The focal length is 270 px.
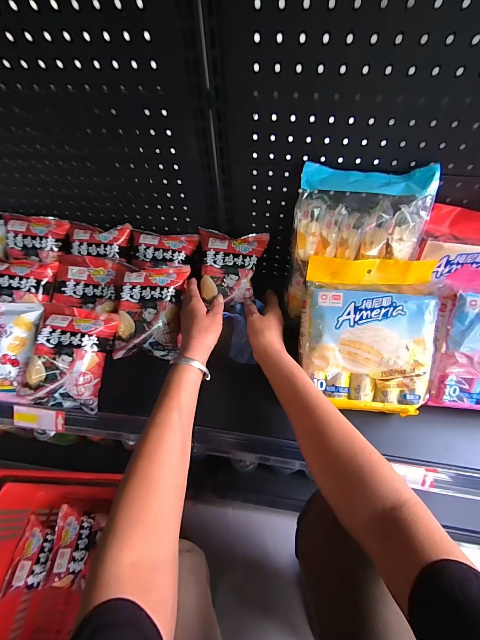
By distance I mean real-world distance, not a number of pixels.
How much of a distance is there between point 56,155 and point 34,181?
0.09 meters

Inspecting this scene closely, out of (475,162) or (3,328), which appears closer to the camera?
(475,162)

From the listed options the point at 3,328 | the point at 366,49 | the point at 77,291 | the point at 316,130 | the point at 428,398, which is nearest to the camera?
the point at 366,49

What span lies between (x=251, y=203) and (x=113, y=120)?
0.777 feet

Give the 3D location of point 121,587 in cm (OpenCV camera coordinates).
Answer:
(-9.9, 22.2, 22.6)

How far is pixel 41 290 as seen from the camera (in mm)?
524

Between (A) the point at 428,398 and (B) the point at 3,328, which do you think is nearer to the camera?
(A) the point at 428,398

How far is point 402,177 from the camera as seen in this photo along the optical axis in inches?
15.30

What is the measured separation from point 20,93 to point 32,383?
42.9 cm

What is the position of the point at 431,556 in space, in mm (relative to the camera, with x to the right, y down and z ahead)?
(163, 201, 230)

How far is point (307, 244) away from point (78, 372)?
42.4 centimetres

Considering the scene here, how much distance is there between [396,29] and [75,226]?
1.929 ft

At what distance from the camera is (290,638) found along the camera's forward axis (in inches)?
23.60

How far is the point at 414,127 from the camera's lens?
0.35 meters

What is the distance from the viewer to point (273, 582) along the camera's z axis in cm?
65.8

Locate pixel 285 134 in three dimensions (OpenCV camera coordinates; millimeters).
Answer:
(64, -260, 380)

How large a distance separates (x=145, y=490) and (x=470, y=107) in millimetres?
573

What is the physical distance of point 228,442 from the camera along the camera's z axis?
464mm

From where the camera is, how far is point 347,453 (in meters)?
0.31

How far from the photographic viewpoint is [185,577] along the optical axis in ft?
1.07

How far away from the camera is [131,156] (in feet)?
1.44

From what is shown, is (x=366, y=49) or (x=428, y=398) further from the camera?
(x=428, y=398)

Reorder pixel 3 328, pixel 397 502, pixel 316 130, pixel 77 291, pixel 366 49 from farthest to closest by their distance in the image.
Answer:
pixel 77 291
pixel 3 328
pixel 316 130
pixel 366 49
pixel 397 502
